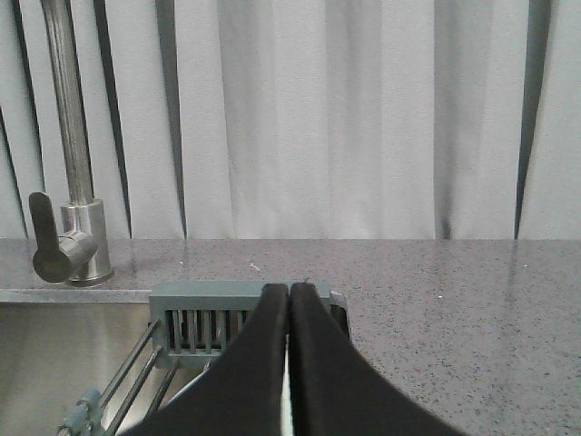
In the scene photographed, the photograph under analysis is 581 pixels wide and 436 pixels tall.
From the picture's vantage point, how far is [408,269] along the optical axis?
52.8cm

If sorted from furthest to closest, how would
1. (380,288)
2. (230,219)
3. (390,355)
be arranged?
(230,219)
(380,288)
(390,355)

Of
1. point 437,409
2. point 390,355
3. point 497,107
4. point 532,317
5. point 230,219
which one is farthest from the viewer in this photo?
point 230,219

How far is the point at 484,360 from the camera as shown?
0.354m

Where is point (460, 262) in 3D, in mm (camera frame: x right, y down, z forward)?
(204, 68, 539)

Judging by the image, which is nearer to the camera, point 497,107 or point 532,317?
point 532,317

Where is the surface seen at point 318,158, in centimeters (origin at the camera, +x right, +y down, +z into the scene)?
(3.6, -6.1, 58.1)

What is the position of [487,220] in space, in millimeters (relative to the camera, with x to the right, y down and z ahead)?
(258, 19, 586)

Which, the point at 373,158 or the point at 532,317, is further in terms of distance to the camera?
the point at 373,158

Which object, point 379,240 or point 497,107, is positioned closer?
point 497,107

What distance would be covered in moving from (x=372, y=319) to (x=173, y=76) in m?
0.386

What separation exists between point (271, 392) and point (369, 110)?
53.3 centimetres

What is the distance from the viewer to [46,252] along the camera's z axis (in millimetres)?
441

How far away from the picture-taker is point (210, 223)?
617mm

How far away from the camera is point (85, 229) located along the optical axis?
0.476 meters

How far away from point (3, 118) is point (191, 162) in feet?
0.828

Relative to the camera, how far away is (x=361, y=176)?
1.946 feet

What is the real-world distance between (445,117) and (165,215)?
39.1 cm

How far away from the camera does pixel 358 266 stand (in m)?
0.542

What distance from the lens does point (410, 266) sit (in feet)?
1.759

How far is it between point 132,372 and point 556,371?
0.347m

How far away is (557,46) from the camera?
1.698 ft

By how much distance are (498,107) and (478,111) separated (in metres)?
0.023
